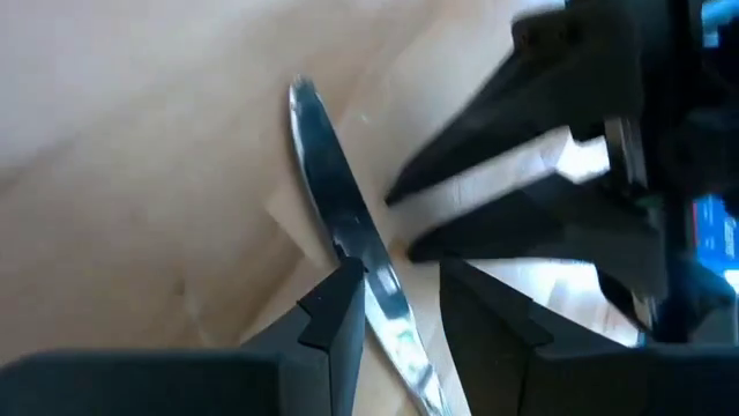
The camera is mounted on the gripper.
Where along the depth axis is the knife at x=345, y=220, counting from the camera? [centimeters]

12.7

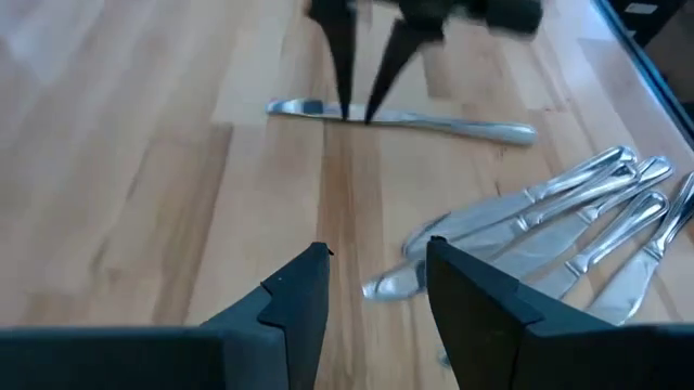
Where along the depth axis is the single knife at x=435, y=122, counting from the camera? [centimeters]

30.1

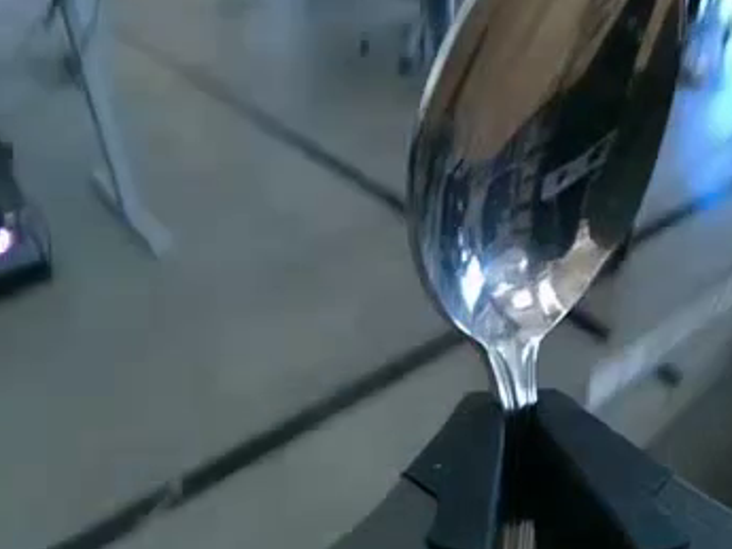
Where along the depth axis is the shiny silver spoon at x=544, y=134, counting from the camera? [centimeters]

9.2

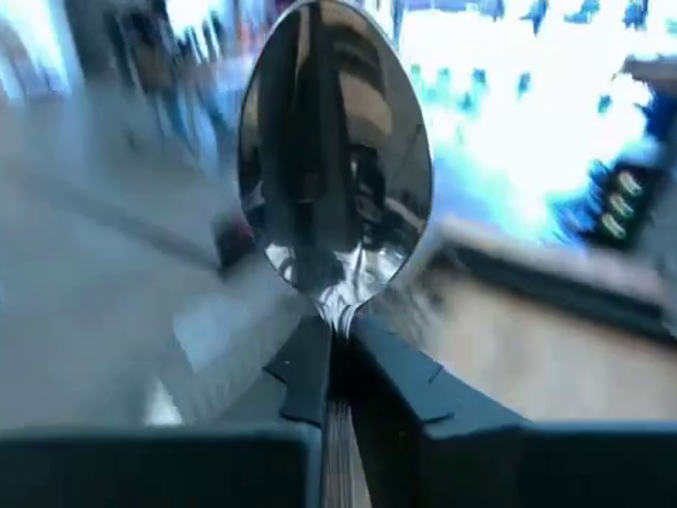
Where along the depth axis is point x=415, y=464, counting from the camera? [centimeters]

6.1

